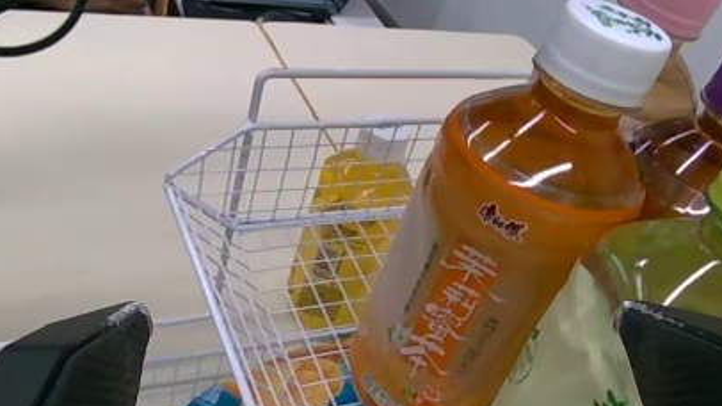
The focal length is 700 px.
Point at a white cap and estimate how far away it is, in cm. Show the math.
Position in the image: (607, 52)
Opposite edges: (557, 25), (654, 80)
Size in the image = √((654 - 557)² + (80 - 25)²) = 112 px
Real size ≈ 3.1 cm
Distance from the camera = focal length · real size / size in the image = 700 · 3.1 / 112 = 19.4 cm
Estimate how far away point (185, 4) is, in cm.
113.9
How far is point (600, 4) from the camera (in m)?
0.20
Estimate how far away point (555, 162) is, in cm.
19.9
